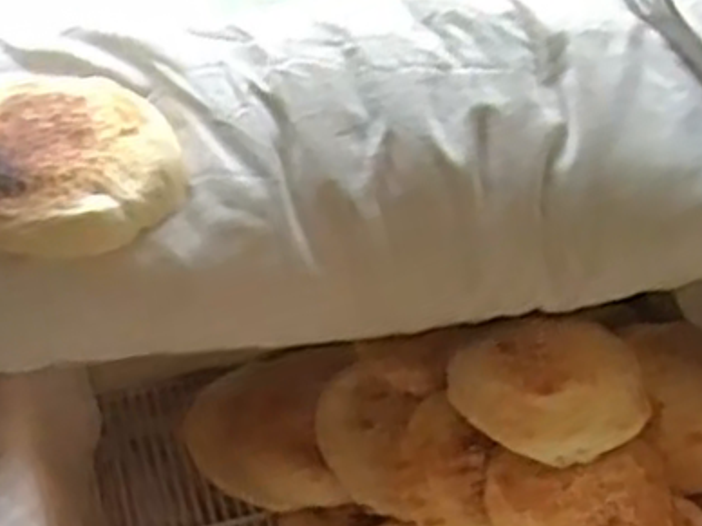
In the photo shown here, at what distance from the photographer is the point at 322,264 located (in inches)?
29.82

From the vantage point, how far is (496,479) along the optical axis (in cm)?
77.8

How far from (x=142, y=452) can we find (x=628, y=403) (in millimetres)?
367

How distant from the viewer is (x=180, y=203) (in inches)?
28.49

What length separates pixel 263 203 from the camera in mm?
735

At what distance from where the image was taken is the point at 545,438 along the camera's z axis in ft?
2.505

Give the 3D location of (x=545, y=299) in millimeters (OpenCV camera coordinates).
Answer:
(127, 24, 794)

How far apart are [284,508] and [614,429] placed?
237 mm

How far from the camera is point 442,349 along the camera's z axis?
846 mm

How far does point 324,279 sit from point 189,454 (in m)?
0.217

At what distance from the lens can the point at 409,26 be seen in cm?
80.1

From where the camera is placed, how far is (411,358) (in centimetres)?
84.9

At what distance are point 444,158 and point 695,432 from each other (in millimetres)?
277

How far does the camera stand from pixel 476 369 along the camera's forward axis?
79.2cm

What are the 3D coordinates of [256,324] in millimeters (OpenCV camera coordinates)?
(-60, 39, 758)

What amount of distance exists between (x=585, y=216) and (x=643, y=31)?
0.433 ft

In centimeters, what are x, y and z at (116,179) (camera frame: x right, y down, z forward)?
(-13.5, -4.7, 70.6)
